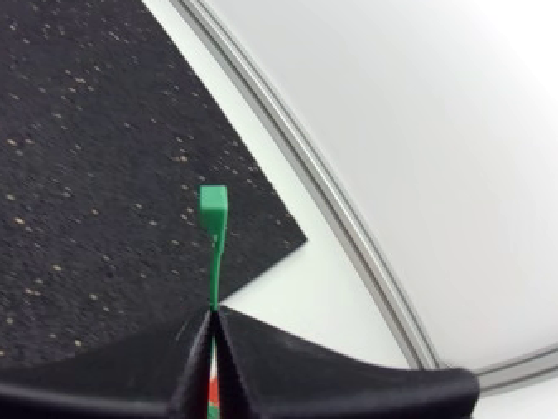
Q: Quick sanity check: pixel [176, 300] more than 0.6 metres out from the camera? True or false?
A: False
Q: Quick sanity check: pixel [409, 234] more than 0.3 metres out from the camera? True or false?
A: True
Q: Quick sanity check: pixel [363, 138] more than 0.3 metres out from the camera? True or false?
A: True
Q: Quick sanity check: pixel [42, 50] more than 0.8 metres out from the camera? True or false?
A: False
Q: Quick sanity check: pixel [325, 297] more than 0.84 metres out from the camera? True or false?
A: False
Q: Quick sanity check: pixel [15, 290] more than 0.4 metres out from the camera? True or false?
A: False
Q: Estimate how far from the lens pixel [310, 80] is. Report lengths in metres.
A: 0.589 metres
